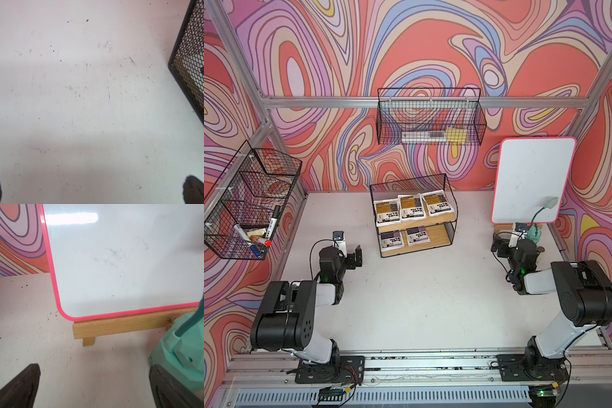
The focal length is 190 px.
Operator: Order point <55, 145> and the matte white table at <53, 89> by distance to the camera: which is closest?
Robot: point <55, 145>
Operator: In the actual world, point <94, 67> is how far from the matte white table at <53, 89>?
Robot: About 2.3 in, straight-line.
Operator: Need to know how much deeper point <179, 48> is than point <131, 197>.
Robot: Close to 1.8 in.
